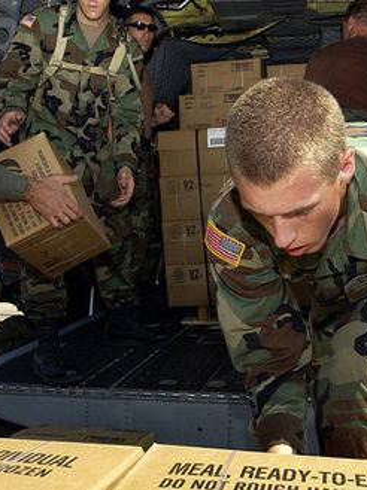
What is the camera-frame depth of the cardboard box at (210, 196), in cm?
422.3
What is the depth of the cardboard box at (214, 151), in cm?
421.1
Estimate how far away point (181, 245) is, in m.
4.29
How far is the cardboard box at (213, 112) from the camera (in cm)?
443.4
